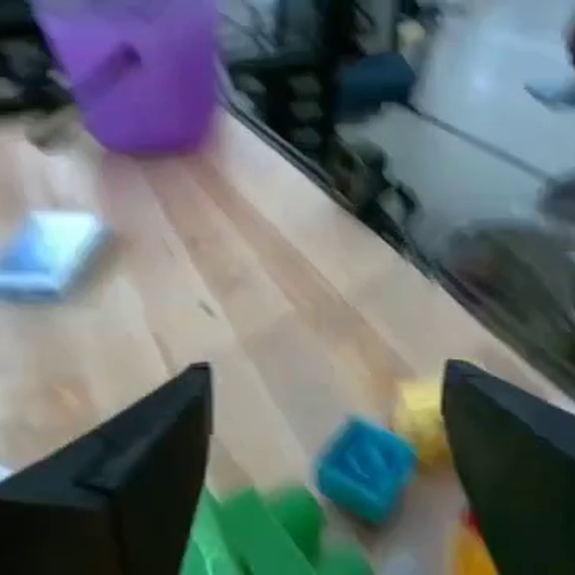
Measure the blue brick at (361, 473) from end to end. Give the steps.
Real span: about 3.8 cm
Edge pixels: (342, 507), (386, 431)
Span in pixels = sqrt((386 - 342)^2 + (507 - 431)^2) = 88 px
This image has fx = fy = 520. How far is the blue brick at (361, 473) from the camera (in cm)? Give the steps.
Distance from the camera = focal length * real span / span in pixels = 520 * 3.8 / 88 = 22.5 cm
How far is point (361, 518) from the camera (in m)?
0.231
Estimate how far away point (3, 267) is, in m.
0.362
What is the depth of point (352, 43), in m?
0.818
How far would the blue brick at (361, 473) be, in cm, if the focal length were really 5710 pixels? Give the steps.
Distance from the camera = focal length * real span / span in pixels = 5710 * 3.8 / 88 = 246.6 cm
